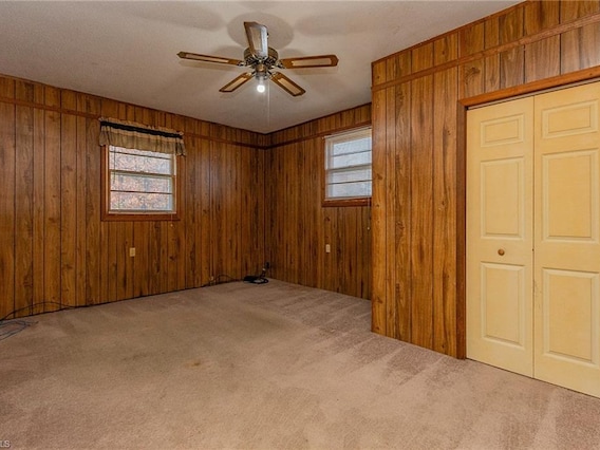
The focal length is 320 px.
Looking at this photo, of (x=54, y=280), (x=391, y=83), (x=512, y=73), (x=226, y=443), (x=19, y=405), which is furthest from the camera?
(x=54, y=280)

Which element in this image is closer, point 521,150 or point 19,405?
point 19,405

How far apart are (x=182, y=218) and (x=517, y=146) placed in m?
4.33

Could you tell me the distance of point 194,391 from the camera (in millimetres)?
2083

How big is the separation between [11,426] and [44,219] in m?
2.77

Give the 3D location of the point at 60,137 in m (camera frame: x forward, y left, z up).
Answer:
(3.90, 2.89, 1.05)

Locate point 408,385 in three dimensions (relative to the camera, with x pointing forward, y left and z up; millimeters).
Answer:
(2154, -732, -1081)

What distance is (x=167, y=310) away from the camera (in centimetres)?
391

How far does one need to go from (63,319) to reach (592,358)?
4.72 meters

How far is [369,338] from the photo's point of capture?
2.98 m

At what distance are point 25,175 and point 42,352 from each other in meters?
2.13

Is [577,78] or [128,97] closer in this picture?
[577,78]

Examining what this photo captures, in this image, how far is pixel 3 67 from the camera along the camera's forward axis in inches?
130

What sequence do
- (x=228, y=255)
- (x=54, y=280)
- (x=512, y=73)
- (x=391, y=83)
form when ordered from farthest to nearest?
(x=228, y=255) > (x=54, y=280) > (x=391, y=83) > (x=512, y=73)

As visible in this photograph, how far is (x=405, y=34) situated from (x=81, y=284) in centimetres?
452

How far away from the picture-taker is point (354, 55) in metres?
3.04

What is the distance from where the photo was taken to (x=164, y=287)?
478 cm

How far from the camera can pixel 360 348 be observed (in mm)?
2764

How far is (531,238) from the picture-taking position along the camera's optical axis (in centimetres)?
229

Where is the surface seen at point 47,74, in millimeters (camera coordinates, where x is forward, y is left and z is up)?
(3468, 2715, 1615)

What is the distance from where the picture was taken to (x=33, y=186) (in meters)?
3.72

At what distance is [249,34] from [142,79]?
2.08 metres

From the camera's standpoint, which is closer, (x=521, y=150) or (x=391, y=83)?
(x=521, y=150)
